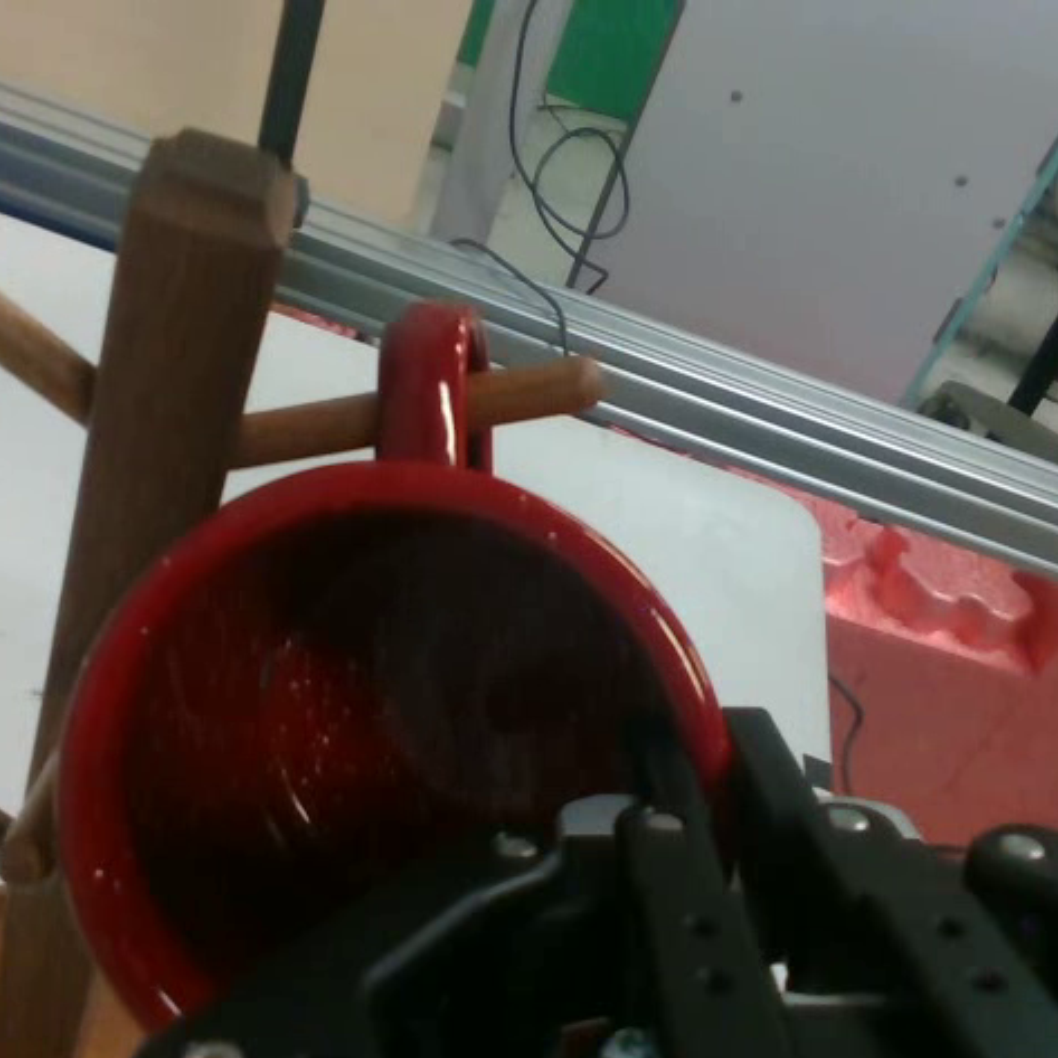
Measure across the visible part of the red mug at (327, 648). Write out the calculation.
Physical size ≈ 7.5 cm
Opposite edges: (62, 762), (594, 534)
Size in pixels = √((594 − 62)² + (762 − 534)²) = 579 px
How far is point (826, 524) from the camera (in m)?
1.15
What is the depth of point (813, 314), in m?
1.11
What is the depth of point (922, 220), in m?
1.05
